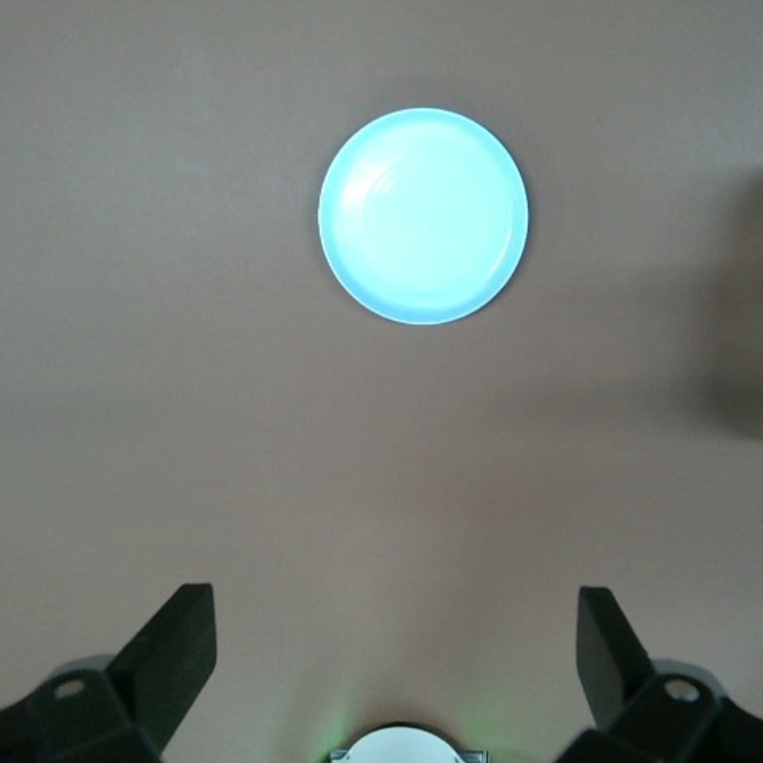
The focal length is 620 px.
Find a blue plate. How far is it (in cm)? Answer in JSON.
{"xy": [423, 199], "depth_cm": 55.0}
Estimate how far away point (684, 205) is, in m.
0.548
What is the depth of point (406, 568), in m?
0.655
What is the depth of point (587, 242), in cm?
56.0
